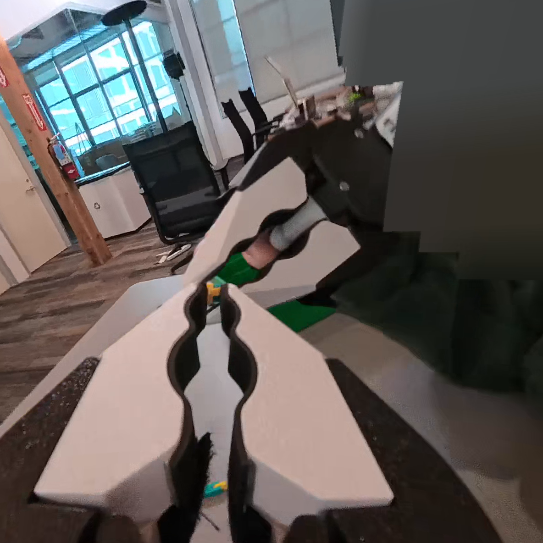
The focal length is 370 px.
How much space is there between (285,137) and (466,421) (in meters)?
0.324

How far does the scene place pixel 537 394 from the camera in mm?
322

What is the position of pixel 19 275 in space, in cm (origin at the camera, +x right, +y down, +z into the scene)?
(-307.3, 5.1, 408.5)

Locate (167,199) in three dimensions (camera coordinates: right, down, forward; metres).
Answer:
(-0.693, -0.447, 2.396)

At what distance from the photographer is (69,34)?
4.913m

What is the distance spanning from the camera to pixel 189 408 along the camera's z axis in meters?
0.075

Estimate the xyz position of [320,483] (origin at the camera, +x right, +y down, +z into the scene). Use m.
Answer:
(0.009, 0.038, 0.063)

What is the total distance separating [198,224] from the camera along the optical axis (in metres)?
2.451

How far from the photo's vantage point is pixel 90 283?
10.984 ft

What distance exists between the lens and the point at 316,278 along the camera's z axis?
20.2 cm

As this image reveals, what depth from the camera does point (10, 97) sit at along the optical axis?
3106 mm

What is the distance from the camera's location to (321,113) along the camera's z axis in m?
3.390

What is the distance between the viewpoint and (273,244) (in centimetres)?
24.9
